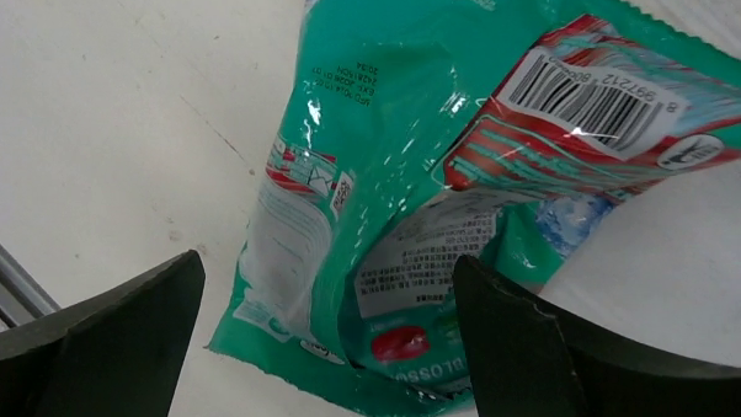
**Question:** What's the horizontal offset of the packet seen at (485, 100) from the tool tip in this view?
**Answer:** 1.5 inches to the right.

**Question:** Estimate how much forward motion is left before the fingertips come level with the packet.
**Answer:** 0.4 inches.

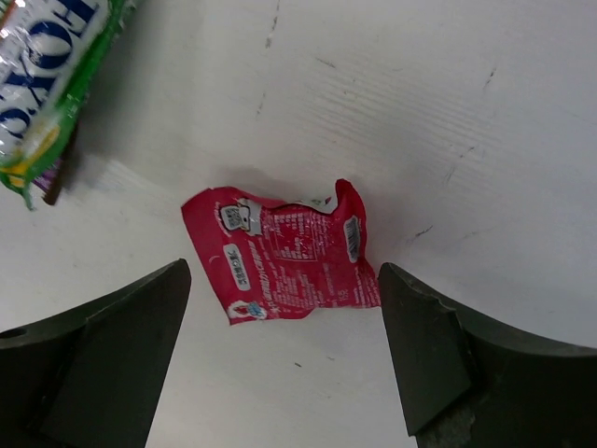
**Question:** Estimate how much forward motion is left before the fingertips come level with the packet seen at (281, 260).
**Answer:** 1.1 inches.

